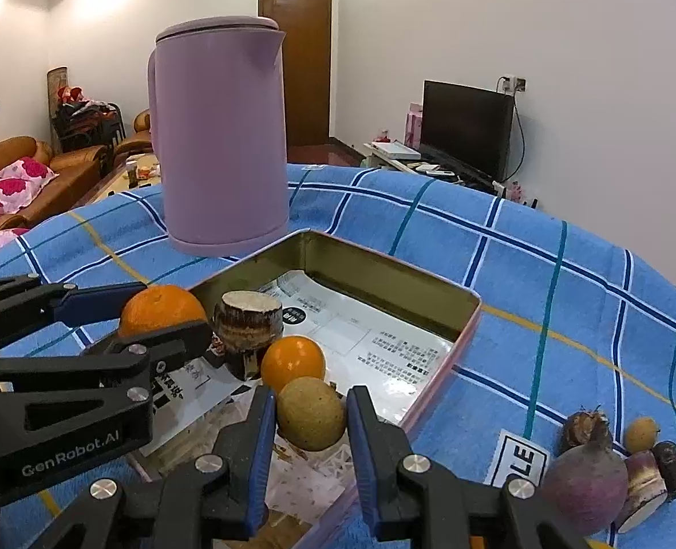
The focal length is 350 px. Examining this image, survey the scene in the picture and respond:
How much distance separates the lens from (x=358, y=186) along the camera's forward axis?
38.3 centimetres

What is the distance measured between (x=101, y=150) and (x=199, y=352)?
3496mm

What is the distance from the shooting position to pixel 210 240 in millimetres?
319

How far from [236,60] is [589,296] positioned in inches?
14.38

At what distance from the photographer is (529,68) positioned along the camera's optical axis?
4.268 feet

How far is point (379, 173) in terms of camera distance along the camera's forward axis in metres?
0.395

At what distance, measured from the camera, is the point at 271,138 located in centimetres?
30.7

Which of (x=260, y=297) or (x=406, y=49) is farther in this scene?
(x=406, y=49)

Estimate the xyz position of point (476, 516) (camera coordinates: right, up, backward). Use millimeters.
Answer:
(33, -53, -60)

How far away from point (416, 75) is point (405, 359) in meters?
2.596

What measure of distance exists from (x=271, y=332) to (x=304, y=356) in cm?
3.1

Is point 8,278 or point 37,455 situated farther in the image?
point 8,278

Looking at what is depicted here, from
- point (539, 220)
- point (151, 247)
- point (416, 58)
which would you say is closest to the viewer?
point (539, 220)

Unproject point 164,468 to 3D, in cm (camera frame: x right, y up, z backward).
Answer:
(-8.6, -9.7, -14.1)

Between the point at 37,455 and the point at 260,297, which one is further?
the point at 260,297

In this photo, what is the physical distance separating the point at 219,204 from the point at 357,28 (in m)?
3.734

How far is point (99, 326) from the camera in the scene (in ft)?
0.732

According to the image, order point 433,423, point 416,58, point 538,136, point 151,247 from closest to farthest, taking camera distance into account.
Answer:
point 433,423 < point 151,247 < point 538,136 < point 416,58

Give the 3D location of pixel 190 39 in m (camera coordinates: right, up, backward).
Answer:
(-0.115, 0.198, -0.224)

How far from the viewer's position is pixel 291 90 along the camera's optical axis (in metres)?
3.825

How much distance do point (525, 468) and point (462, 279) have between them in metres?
0.174

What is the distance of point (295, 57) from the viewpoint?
3616mm

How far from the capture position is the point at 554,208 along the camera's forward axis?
1349 millimetres
